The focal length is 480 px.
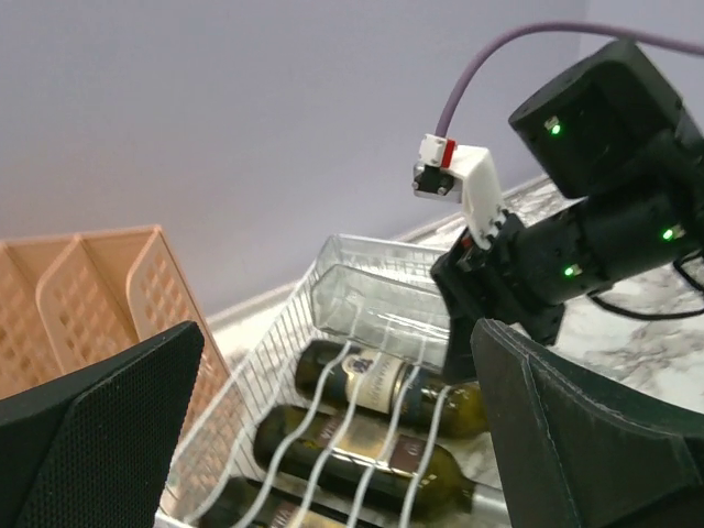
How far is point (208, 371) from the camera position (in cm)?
51.7

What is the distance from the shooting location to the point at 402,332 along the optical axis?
1.689ft

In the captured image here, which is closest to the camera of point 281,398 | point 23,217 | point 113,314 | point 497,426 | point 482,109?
point 497,426

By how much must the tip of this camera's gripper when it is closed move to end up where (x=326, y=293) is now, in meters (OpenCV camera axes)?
(-0.026, 0.014, 0.422)

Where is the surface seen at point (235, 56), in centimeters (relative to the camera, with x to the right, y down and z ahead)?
(-14.1, -25.3, 58.4)

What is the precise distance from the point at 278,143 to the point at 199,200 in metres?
0.134

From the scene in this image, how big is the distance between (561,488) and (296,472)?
0.417 m

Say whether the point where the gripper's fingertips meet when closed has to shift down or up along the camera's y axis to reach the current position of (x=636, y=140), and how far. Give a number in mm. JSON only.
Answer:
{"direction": "up", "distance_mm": 84}

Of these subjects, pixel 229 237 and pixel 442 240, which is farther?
pixel 442 240

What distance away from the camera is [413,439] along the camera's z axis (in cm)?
45.5

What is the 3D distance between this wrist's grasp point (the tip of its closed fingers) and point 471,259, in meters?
0.188

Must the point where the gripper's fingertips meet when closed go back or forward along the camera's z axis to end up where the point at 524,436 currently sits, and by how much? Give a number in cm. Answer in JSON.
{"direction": "back", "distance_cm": 4.2}

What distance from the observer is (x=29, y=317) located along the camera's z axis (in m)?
0.481

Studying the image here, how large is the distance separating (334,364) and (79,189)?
0.372 metres

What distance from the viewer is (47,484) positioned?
7.6cm

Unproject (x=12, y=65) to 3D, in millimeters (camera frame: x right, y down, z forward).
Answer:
(-348, -204, 491)

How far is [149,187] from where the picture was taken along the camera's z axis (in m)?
0.613

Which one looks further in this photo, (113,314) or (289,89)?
(289,89)

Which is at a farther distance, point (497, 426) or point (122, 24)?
point (122, 24)

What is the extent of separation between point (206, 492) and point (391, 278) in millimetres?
291

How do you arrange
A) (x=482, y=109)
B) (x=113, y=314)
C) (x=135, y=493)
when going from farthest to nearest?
(x=482, y=109)
(x=113, y=314)
(x=135, y=493)

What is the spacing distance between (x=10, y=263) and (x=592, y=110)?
1.685 feet

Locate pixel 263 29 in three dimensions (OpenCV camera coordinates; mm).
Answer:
(-108, -286, 583)

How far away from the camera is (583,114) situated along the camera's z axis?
0.244 m

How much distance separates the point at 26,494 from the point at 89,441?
0.016 metres

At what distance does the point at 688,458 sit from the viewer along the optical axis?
0.178 feet

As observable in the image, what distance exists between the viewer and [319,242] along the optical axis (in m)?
0.781
